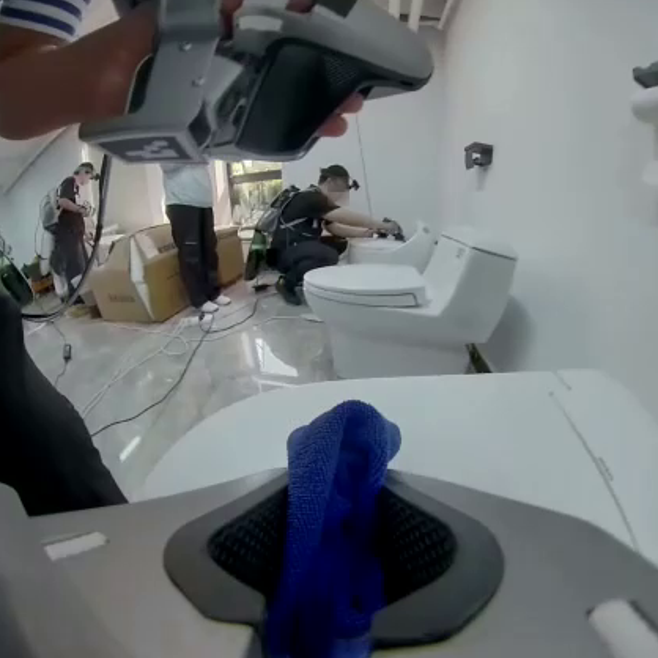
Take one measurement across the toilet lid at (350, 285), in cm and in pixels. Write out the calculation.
Real span ≈ 42.8 cm
Endpoints: (304, 285), (424, 285)
Span in the image = 424 - 304 = 120 px
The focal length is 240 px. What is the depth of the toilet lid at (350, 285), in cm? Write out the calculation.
Distance from the camera = focal length * real span / span in the image = 240 * 42.8 / 120 = 85.6 cm
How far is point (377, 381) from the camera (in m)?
0.33
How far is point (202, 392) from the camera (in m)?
0.98
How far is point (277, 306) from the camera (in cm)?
180.5
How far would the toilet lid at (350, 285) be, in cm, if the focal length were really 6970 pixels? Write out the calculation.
Distance from the camera = focal length * real span / span in the image = 6970 * 42.8 / 120 = 2486.0 cm
